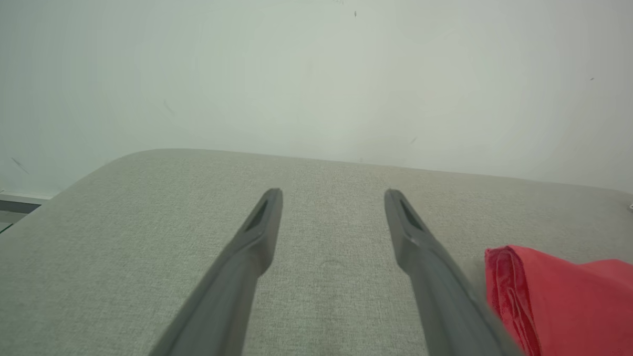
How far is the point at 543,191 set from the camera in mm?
427

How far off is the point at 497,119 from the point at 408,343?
0.597m

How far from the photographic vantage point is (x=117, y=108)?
0.594 meters

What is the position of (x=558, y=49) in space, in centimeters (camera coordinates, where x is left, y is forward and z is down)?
(-52.5, 50.7, -27.9)

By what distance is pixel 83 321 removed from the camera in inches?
7.36

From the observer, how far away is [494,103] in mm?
566

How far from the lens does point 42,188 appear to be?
0.708 m

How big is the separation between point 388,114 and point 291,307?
1.619 feet

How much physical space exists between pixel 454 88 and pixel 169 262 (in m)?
0.612

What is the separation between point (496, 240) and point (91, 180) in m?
0.536

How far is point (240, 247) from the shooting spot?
0.078 metres

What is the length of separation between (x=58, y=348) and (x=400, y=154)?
2.071ft

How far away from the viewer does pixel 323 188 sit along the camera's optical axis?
13.92 inches

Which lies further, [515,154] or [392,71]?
[515,154]

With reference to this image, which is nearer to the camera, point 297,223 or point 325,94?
point 297,223

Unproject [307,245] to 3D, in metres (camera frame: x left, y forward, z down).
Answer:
(0.009, 0.258, 0.068)

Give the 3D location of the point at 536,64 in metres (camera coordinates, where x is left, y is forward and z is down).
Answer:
(-0.484, 0.524, -0.250)

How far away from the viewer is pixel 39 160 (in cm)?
66.5

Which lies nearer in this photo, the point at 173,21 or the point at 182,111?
the point at 173,21

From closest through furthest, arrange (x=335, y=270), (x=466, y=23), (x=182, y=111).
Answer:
(x=335, y=270) < (x=466, y=23) < (x=182, y=111)

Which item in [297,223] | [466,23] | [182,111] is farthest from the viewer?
[182,111]

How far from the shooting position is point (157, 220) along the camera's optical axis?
0.929 feet

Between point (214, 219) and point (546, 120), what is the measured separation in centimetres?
75.2
